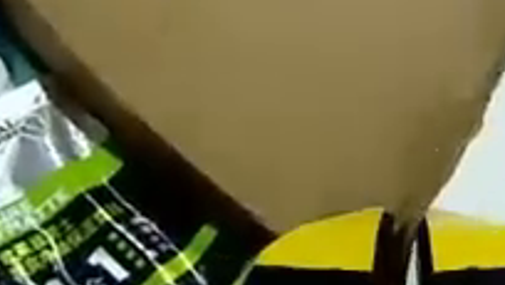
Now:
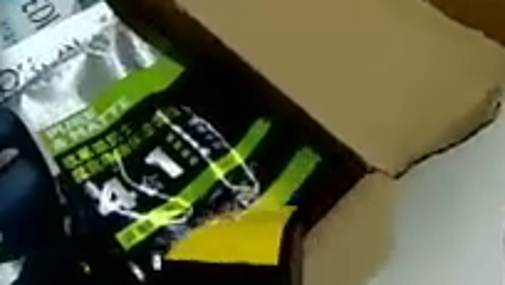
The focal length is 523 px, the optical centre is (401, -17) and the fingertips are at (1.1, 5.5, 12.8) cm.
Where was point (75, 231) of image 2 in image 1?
out of view
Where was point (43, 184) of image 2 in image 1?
out of view
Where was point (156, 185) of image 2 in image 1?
out of view
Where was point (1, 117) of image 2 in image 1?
out of view
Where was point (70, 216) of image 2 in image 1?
out of view
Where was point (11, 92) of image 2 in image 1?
out of view
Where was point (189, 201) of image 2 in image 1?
out of view
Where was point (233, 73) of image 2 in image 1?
[174, 172]
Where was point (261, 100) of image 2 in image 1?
[204, 203]
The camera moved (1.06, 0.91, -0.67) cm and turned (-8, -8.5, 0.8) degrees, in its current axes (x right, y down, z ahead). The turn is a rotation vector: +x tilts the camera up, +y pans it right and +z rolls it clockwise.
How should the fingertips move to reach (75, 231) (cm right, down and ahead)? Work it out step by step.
Match in image 1: out of view, so can't triangulate
Estimated depth ≈ 13.3 cm
Right of the camera ≈ -10.7 cm
Down from the camera ≈ 8.2 cm
From the fingertips = (right, down, depth) - fingertips = (-10.7, 8.2, 13.3) - (1.1, 5.5, 12.8) = (-11.8, 2.7, 0.5) cm
Between the fingers? no
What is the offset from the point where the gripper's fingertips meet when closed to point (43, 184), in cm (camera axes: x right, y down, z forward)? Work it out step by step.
Match in image 1: out of view, so can't triangulate
Estimated depth ≈ 14.5 cm
Right of the camera ≈ -12.9 cm
Down from the camera ≈ 7.3 cm
From the fingertips = (right, down, depth) - fingertips = (-12.9, 7.3, 14.5) - (1.1, 5.5, 12.8) = (-14.0, 1.8, 1.7) cm
Between the fingers? no
